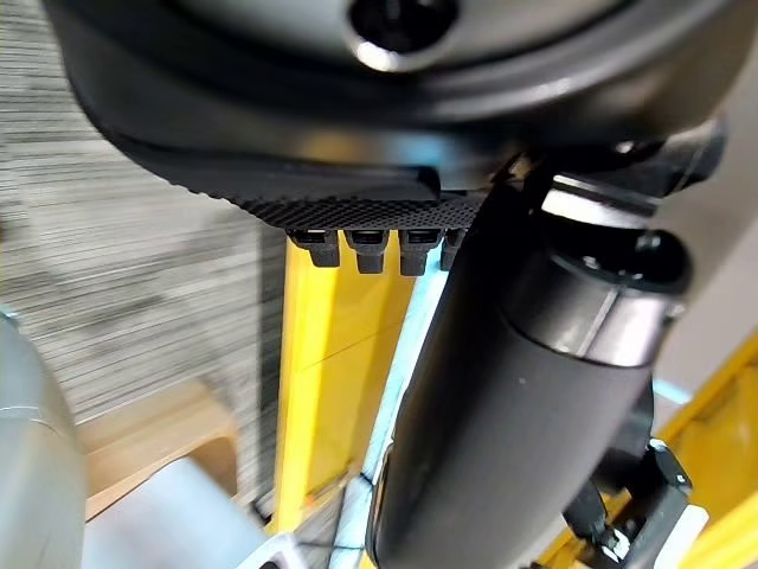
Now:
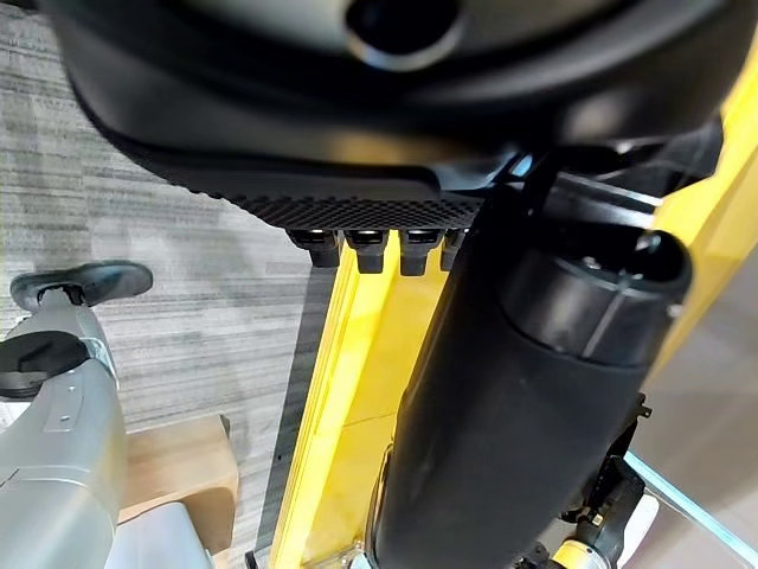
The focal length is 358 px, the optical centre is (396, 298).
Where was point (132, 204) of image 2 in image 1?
[61, 168]
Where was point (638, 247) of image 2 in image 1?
on the gripper
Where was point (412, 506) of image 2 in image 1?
on the gripper
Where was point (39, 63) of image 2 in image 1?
out of view
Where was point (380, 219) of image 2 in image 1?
on the gripper
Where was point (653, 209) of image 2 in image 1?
on the gripper
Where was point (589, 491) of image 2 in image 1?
hidden
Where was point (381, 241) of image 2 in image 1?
on the gripper
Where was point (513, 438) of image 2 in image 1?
on the gripper
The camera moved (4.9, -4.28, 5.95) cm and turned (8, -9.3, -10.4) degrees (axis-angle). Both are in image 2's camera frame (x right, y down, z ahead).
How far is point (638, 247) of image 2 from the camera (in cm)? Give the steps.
Same point in image 1: it moves with the camera, so can't triangulate
Depth ≈ 5.3 cm
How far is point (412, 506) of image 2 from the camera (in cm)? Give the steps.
Same point in image 1: it moves with the camera, so can't triangulate
Depth ≈ 8.2 cm
